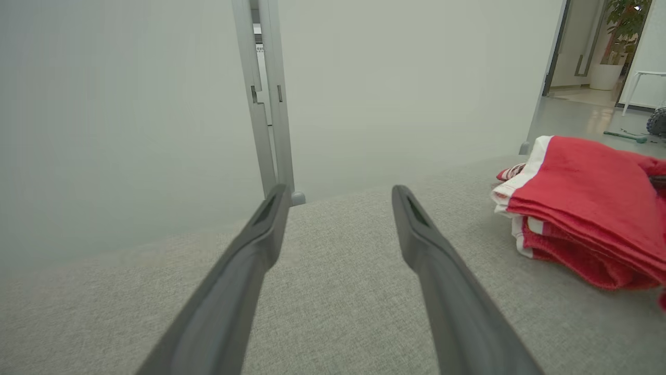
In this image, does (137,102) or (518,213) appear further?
(137,102)

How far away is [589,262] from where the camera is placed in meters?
0.21

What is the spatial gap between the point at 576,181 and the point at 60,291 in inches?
19.60

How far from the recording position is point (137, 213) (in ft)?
1.75

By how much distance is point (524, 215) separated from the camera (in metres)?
0.23

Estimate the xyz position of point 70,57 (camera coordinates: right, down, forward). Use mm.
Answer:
(-438, -203, 399)

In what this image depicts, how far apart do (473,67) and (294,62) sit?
0.54 meters

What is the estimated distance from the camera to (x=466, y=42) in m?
0.70

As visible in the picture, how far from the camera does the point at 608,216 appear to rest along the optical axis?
199 millimetres

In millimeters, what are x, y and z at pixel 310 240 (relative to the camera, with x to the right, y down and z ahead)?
(-23, 66, 275)

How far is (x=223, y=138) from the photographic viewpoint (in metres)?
0.55

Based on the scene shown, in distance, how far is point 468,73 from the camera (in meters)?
0.74

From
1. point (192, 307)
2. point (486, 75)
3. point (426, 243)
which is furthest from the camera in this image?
point (486, 75)

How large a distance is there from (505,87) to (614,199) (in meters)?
0.77

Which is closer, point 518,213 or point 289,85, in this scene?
point 518,213

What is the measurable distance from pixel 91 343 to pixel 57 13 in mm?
505

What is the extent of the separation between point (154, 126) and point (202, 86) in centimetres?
12.1

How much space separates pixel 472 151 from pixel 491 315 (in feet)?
3.08

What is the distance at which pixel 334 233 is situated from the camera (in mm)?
285

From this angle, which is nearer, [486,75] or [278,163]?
[278,163]

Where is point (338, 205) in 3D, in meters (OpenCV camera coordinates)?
(0.009, 0.035, 0.346)

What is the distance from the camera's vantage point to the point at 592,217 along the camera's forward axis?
20.0 cm

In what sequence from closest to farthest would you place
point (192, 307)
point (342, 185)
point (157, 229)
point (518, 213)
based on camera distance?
point (192, 307) < point (518, 213) < point (157, 229) < point (342, 185)
